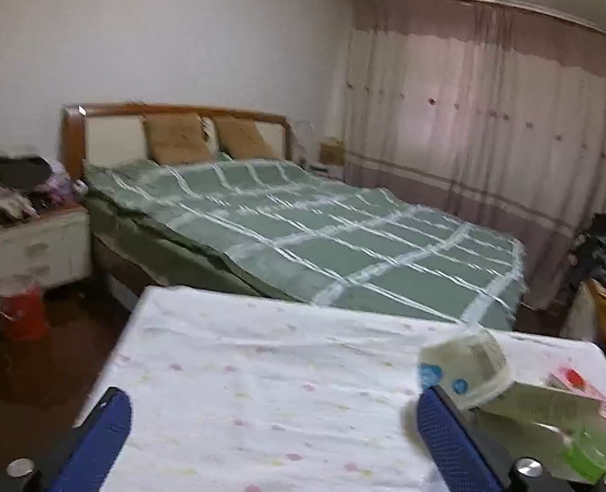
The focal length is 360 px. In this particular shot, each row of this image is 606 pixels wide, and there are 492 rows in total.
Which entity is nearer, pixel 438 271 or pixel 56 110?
pixel 438 271

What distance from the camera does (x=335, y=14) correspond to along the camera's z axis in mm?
3118

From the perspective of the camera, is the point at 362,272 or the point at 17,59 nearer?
the point at 362,272

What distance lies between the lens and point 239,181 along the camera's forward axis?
2080 mm

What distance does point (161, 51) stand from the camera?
6.426 feet

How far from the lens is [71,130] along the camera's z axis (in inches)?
62.84

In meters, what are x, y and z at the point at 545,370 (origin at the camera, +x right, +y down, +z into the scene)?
(0.303, 0.137, 0.345)

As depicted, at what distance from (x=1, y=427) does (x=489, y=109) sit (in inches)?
142.64

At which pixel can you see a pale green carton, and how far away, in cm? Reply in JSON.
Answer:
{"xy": [545, 405], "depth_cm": 22.1}

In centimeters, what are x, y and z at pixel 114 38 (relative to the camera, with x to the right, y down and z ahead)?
(-107.4, -130.5, 168.1)

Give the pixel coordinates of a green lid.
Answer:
[593,448]

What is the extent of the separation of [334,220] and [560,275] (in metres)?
2.13

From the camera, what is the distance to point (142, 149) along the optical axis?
1990 mm

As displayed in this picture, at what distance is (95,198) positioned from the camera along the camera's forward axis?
156.7cm

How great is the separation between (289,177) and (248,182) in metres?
0.43

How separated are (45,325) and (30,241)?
0.40m

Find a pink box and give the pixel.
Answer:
(591,394)

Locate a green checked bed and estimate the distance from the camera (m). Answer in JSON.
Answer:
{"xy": [301, 231], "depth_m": 1.342}

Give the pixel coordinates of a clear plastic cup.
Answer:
[469,365]

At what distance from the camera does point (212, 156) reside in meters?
2.25

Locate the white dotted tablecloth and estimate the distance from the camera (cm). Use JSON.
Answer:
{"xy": [260, 434], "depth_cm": 22.9}

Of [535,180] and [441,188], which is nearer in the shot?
[535,180]

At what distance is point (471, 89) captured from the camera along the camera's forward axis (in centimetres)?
262.1
